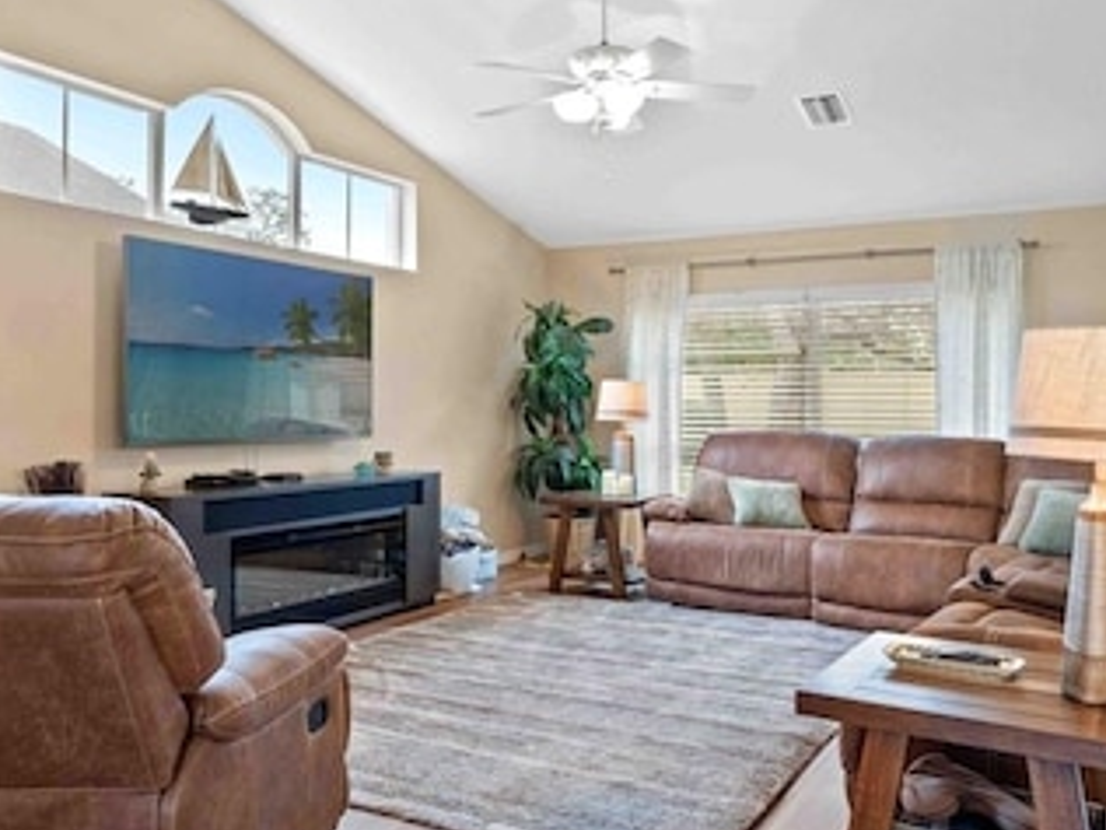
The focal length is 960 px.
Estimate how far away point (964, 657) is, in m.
1.971
